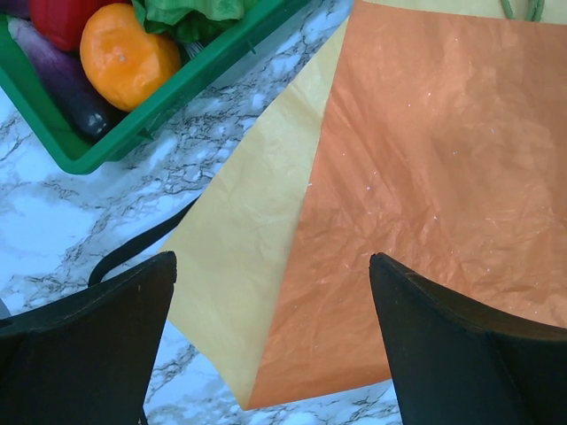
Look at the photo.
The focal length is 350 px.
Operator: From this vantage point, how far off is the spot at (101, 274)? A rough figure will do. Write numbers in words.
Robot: Thirty-four centimetres
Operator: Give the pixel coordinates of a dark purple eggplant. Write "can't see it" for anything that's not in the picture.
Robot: (63, 80)
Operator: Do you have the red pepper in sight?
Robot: Yes
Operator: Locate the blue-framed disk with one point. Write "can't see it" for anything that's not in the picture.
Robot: can't see it
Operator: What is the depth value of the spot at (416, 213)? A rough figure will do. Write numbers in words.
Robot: Thirty-one centimetres
